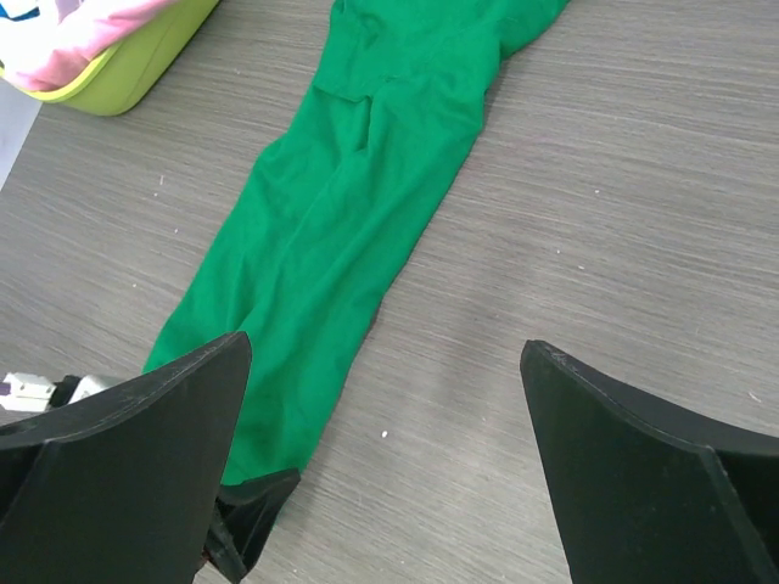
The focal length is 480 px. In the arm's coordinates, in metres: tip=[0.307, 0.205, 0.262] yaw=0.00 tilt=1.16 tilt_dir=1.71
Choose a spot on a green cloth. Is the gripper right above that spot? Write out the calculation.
Green cloth: at (338, 200)
Going straight down, the gripper lands at: (482, 390)
Error right in the picture: about -0.120 m
Error up in the picture: about 0.171 m
Picture right, in the arm's axes = (cos(yaw), sin(yaw)) = (cos(0.00), sin(0.00)) = (1.000, 0.000)
Picture up, in the arm's axes = (-sin(yaw), cos(yaw)) = (0.000, 1.000)
Move = error right * picture right + error up * picture up = -0.120 * (1.000, 0.000) + 0.171 * (0.000, 1.000) = (-0.120, 0.171) m
Target = tip + move = (0.307, 0.205) + (-0.120, 0.171) = (0.187, 0.376) m
Length of the move = sqrt((-0.120)^2 + 0.171^2) = 0.209 m
Lined up (within 0.02 m)? 0.209 >= 0.02, so no
